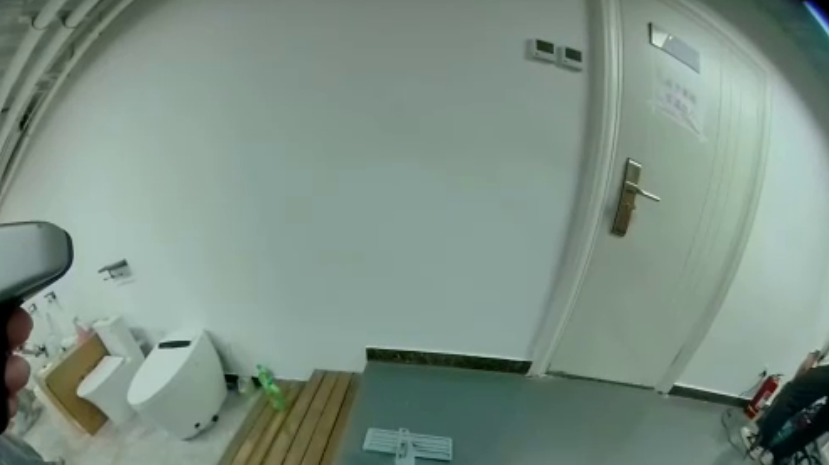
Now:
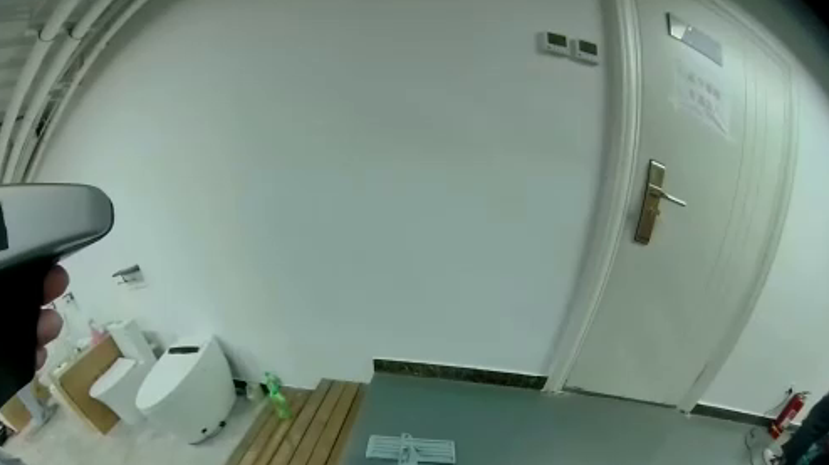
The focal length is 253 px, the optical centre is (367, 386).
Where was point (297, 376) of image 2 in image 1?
[289, 368]
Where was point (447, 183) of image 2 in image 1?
[438, 180]
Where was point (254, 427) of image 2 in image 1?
[249, 419]
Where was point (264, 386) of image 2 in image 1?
[256, 380]
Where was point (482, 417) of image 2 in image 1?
[472, 400]
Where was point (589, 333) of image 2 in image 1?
[570, 320]
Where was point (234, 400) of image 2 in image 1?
[225, 394]
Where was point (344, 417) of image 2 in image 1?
[340, 405]
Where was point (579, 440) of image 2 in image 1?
[564, 420]
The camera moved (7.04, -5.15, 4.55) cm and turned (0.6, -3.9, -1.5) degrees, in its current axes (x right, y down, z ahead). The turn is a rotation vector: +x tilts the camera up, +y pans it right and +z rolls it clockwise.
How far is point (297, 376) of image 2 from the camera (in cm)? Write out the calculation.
Same point in image 1: (289, 368)
Lens distortion: small
Without the rotation = (289, 368) rotated by (-0.6, 3.9, 1.5) degrees = (308, 369)
Disparity in x = 308 − 297 = 11 px
Pixels from centre = 308 − 367 = -59 px
Depth = (focal length × move right − pixels from centre × move ahead) ÷ disparity = (253 × 7.04 − (-59) × 4.55) ÷ 11 = (1781.12 − (-268.45)) ÷ 11 = 2049.57 ÷ 11 = 186.3 cm
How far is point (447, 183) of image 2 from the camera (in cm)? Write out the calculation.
Same point in image 1: (438, 180)
Lens distortion: too large to triangulate
Depth by eye ≈ 84.1 cm
